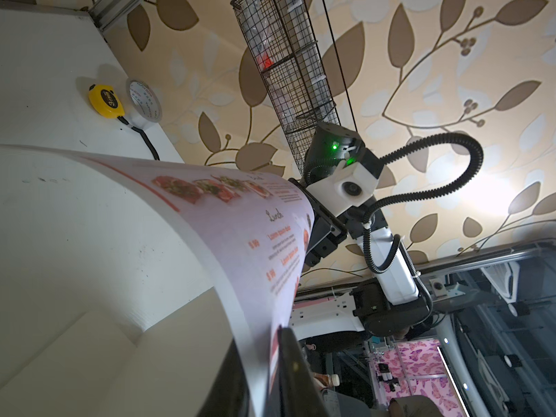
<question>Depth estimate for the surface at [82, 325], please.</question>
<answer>31.7 centimeters</answer>
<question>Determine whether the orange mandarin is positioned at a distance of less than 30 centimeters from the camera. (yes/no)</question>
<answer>This image doesn't seem to have an orange mandarin in it.</answer>
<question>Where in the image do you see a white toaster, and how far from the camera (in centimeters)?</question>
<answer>I can't see the white toaster here.</answer>
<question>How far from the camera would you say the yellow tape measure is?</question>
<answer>43.4 centimeters</answer>
